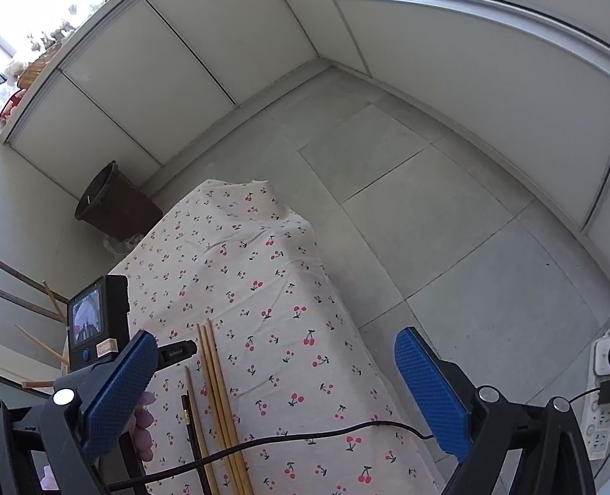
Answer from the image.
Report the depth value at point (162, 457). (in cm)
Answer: 29.3
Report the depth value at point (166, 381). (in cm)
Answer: 35.7
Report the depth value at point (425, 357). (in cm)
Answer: 9.0
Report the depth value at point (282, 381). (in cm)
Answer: 29.3
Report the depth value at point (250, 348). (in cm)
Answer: 33.1
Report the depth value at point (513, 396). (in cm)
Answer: 36.6
